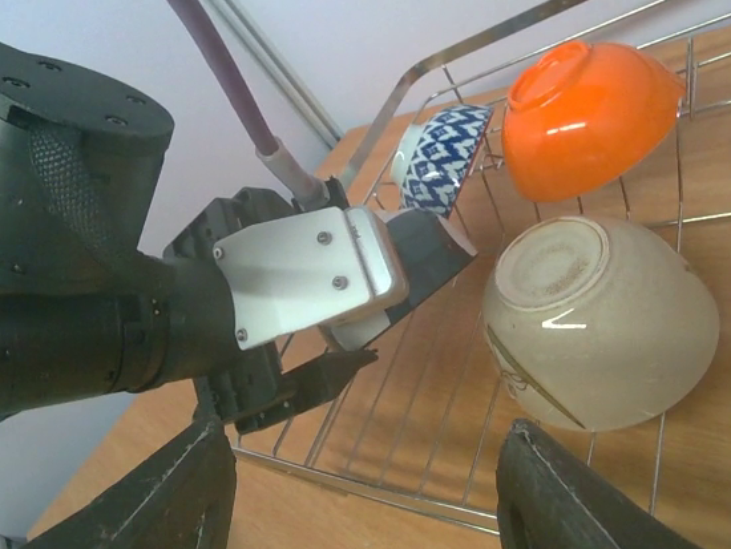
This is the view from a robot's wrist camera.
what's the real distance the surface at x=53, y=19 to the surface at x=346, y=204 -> Looks like 25 inches.
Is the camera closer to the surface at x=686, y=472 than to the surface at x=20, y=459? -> Yep
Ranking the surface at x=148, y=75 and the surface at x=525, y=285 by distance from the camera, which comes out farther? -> The surface at x=148, y=75, it's more distant.
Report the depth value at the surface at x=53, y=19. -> Around 25 inches.
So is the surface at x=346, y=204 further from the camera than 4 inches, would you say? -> Yep
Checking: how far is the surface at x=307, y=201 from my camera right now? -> 8 inches or so.
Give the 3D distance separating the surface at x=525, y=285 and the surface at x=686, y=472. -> About 4 inches, straight-line.
